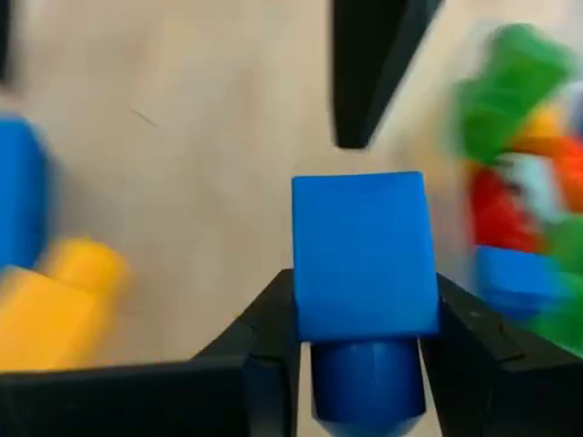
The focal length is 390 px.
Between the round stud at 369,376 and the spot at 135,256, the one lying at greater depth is the spot at 135,256.
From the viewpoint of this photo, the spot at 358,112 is 10.3 centimeters away.
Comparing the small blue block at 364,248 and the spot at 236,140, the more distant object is the spot at 236,140.
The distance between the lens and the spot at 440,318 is 8.0 centimeters.
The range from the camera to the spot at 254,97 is 23.7 centimeters.
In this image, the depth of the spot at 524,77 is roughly 17.0 centimeters.
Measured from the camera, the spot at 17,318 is 13.5 centimeters away.
